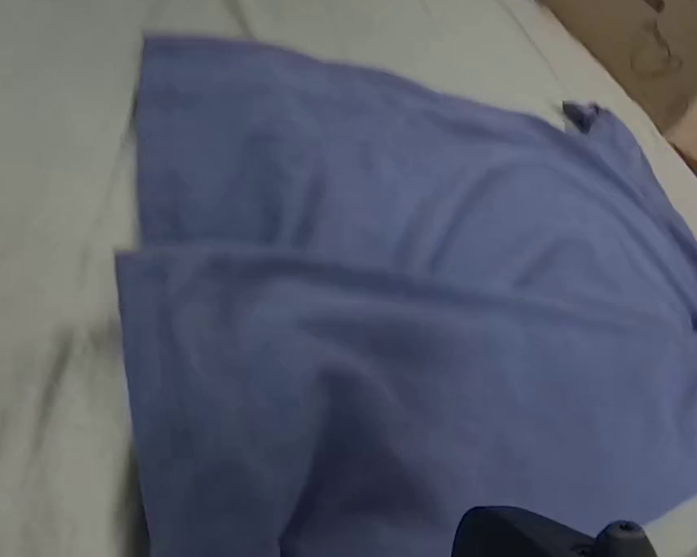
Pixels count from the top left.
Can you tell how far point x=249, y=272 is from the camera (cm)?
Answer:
Roughly 19.9 centimetres from the viewpoint.
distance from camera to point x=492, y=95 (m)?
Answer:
I'd estimate 0.447 metres.
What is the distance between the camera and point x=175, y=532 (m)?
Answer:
Its depth is about 0.134 metres.
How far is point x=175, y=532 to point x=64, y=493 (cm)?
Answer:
Close to 4.1 centimetres.
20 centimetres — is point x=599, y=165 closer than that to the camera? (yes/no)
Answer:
No.
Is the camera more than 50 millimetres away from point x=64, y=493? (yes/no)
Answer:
Yes.
